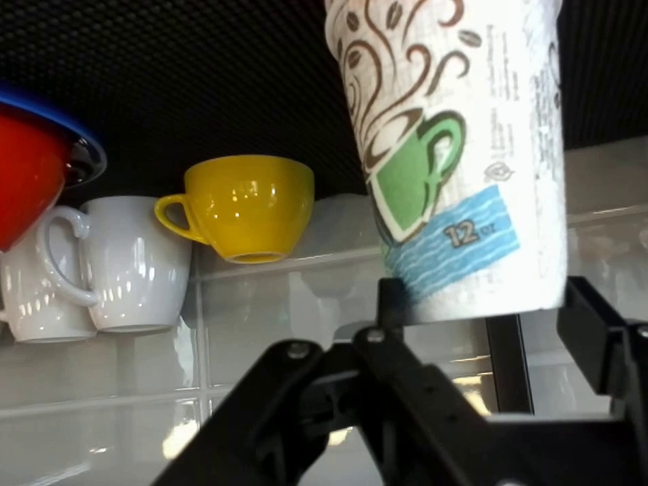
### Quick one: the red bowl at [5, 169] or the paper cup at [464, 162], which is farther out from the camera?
the red bowl

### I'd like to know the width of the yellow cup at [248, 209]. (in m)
around 0.075 meters

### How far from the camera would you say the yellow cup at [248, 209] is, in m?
around 0.334 meters

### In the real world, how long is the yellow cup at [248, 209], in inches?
around 4.5 inches

